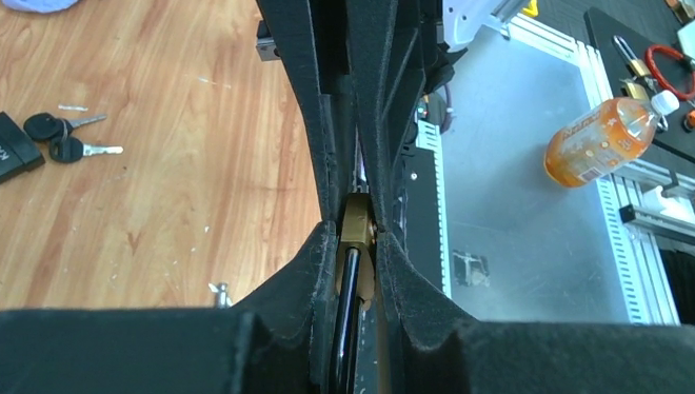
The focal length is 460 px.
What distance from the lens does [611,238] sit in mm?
757

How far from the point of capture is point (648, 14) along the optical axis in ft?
11.36

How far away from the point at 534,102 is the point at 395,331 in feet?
2.79

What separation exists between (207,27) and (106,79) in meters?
0.15

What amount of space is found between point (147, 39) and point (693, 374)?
24.05 inches

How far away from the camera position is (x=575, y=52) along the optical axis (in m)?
0.97

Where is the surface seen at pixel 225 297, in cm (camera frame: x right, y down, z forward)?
(-12.1, 10.0, 45.8)

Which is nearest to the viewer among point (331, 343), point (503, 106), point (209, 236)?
point (331, 343)

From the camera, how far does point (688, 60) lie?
1.23 meters

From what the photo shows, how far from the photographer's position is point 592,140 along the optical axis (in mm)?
667

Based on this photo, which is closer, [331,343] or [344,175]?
[331,343]

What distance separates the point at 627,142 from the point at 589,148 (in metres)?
0.05

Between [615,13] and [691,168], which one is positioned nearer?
[691,168]

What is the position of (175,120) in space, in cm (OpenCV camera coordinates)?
(-19.5, -8.7, 51.7)

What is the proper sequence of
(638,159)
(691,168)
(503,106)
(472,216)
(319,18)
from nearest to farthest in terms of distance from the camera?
(319,18)
(472,216)
(503,106)
(638,159)
(691,168)

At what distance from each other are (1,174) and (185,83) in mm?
211

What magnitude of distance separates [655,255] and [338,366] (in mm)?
878

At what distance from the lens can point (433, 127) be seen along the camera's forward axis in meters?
0.68

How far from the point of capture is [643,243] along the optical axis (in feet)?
2.59

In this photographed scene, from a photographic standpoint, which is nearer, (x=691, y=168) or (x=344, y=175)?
(x=344, y=175)

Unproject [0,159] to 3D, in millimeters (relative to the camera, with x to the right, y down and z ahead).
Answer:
(-308, -33, 407)

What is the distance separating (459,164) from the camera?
2.221 feet

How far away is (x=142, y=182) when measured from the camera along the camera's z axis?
47.5cm
